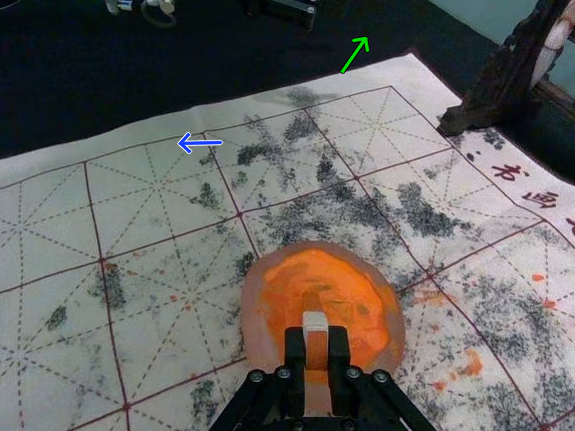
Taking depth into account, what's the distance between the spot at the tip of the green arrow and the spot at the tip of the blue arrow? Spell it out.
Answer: two hundred sixty millimetres
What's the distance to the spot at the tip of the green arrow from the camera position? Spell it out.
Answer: four hundred fifty-three millimetres
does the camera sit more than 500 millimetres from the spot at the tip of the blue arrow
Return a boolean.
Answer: false
